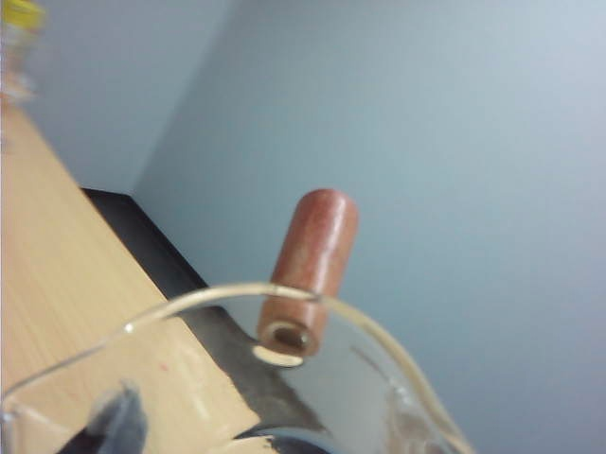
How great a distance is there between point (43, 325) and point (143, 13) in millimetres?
1782

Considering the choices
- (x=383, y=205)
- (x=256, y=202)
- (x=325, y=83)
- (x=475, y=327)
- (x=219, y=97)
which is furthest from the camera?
(x=219, y=97)

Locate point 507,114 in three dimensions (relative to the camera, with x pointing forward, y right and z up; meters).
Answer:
(1.367, 0.627, 0.350)

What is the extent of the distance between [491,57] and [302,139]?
76.7 cm

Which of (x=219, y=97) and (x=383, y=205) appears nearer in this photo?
(x=383, y=205)

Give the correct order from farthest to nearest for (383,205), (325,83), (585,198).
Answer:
(325,83)
(383,205)
(585,198)

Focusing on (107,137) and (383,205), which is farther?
(107,137)

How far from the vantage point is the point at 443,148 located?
1.48 metres

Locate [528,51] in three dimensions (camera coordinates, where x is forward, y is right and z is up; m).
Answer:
(1.339, 0.682, 0.540)

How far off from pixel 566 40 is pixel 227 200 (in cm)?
145.5

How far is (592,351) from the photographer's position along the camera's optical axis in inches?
48.41

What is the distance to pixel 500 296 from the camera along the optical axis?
1.37 m

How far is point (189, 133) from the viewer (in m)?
2.25

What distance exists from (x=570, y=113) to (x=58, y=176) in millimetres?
1342

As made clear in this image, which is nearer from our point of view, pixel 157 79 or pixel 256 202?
pixel 256 202

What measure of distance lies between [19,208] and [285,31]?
152.0 centimetres

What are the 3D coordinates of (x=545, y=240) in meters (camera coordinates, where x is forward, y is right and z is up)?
(1.298, 0.712, -0.045)

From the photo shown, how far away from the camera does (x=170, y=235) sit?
2.30 meters

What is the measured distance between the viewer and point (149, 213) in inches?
95.30

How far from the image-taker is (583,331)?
124.2 cm

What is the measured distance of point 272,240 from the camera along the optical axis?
189.3cm

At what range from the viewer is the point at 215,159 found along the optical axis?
2122 millimetres

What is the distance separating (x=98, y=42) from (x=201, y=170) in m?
0.70
